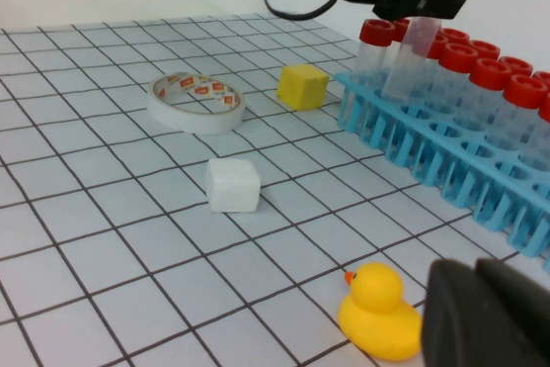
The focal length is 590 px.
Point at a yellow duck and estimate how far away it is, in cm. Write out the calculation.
Position in the image: (382, 324)
Edges: (344, 332), (403, 302)
Apparent size = √((403 − 344)² + (332 − 302)²) = 66 px
Actual size ≈ 3.7 cm
Depth = focal length × actual size ÷ apparent size = 590 × 3.7 ÷ 66 = 33.1 cm
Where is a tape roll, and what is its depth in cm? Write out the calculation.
Position in the image: (165, 89)
Edges: (148, 96), (243, 112)
Apparent size = √((243 − 148)² + (112 − 96)²) = 96 px
Actual size ≈ 8.8 cm
Depth = focal length × actual size ÷ apparent size = 590 × 8.8 ÷ 96 = 54.1 cm
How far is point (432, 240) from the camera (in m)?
0.43
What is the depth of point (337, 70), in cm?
72.7
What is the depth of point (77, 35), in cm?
68.6
